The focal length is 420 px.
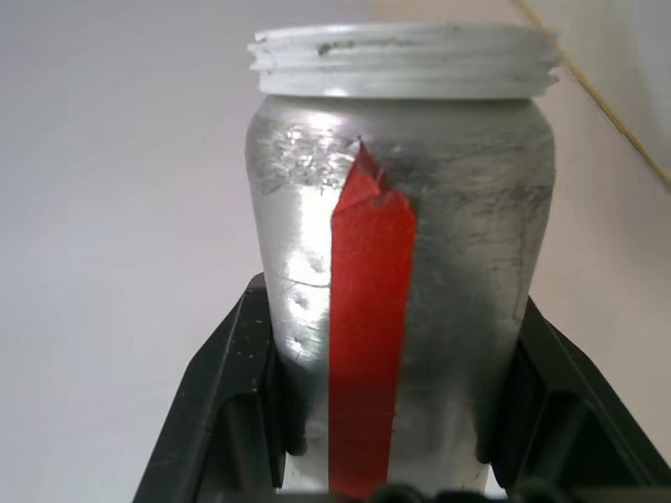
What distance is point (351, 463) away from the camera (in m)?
0.066

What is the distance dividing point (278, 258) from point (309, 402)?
0.025 m

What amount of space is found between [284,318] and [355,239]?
18 millimetres

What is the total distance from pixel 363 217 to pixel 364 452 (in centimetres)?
3.8

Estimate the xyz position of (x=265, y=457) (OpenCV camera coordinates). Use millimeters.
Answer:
(-11, 33, 66)

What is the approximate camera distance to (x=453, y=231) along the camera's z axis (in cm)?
5.3

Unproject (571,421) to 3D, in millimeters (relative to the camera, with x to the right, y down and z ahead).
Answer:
(35, 25, 60)

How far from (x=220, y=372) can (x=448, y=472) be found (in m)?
0.042

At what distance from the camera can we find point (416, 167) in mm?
52

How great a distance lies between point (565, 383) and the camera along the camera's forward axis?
0.061 m

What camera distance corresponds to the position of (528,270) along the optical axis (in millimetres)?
60

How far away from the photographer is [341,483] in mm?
68

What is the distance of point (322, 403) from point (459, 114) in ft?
0.156

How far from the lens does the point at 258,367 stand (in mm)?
63

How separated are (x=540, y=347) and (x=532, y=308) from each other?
0.034 ft

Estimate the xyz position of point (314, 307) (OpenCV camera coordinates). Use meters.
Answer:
(-0.003, 0.008, 0.058)

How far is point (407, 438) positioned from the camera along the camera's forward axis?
65 mm

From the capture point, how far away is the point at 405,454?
0.066 metres
